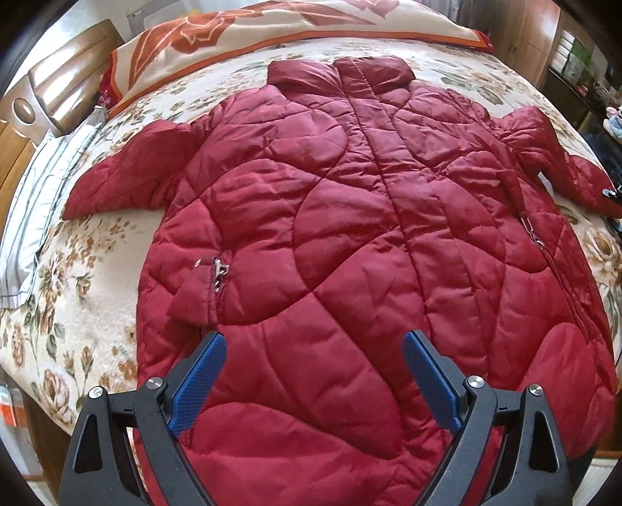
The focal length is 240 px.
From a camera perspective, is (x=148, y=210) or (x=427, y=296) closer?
(x=427, y=296)

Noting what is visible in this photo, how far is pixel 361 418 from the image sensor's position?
13.9cm

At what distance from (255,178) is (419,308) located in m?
0.187

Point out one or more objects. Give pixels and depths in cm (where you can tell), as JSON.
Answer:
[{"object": "dark red quilted puffer coat", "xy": [350, 234], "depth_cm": 19.7}, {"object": "floral-blanketed bed", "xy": [78, 280]}]

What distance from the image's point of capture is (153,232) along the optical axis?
0.261m

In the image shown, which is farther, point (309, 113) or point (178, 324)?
point (309, 113)

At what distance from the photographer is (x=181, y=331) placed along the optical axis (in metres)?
0.169

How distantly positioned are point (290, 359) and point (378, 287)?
0.083 meters

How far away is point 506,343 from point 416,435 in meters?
0.108

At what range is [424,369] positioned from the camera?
0.297 ft

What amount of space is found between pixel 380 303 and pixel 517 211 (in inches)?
8.98

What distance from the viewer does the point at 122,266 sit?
9.52 inches

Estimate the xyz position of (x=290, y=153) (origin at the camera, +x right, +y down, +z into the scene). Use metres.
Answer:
(-0.023, -0.116, 0.238)

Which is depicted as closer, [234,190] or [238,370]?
[238,370]

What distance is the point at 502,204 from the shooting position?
22.0cm

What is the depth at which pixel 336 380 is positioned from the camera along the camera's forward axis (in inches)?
5.90

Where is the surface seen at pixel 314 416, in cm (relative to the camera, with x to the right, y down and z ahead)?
(0.1, 10.3, 14.0)

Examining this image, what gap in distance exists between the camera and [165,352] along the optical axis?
6.33 inches
